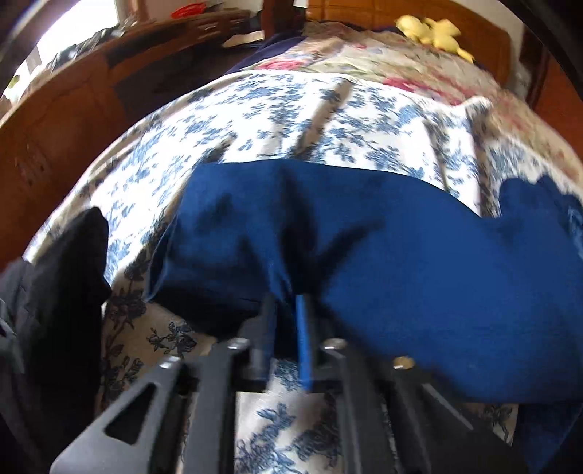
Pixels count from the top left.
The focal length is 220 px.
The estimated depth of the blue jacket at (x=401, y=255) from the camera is 10.9 cm.
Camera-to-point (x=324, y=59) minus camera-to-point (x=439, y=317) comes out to 32.6 cm.
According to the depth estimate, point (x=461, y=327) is 8.3 cm from the camera.
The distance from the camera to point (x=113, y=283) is 11.2 cm.
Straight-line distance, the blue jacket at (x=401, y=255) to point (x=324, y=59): 55.7 cm.
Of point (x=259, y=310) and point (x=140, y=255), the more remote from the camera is point (x=140, y=255).
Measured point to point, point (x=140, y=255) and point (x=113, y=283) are 2.8 cm apart.
